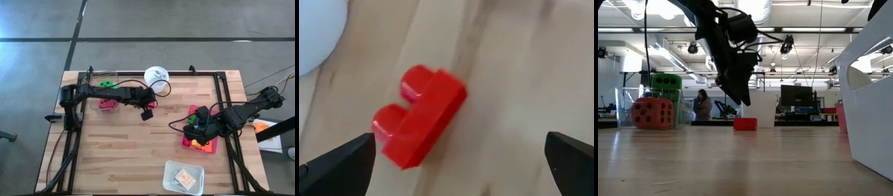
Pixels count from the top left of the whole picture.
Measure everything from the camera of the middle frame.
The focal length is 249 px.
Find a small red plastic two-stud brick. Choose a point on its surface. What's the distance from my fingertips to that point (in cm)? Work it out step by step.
Where the fingertips would meet: at (462, 142), depth ≈ 11.0 cm
Small red plastic two-stud brick: at (419, 115), depth ≈ 14.8 cm
Ahead = object depth − fingertip depth = 14.8 − 11.0 = 3.8 cm
Right of the fingertips ≈ -2.2 cm
Down from the fingertips ≈ -0.9 cm
Straight-line distance = √(ahead² + right² + down²) = √(3.8² + (-2.2)² + (-0.9)²) = 4.5 cm
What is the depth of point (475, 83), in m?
0.18
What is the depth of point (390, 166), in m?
0.18
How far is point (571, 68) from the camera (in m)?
0.17
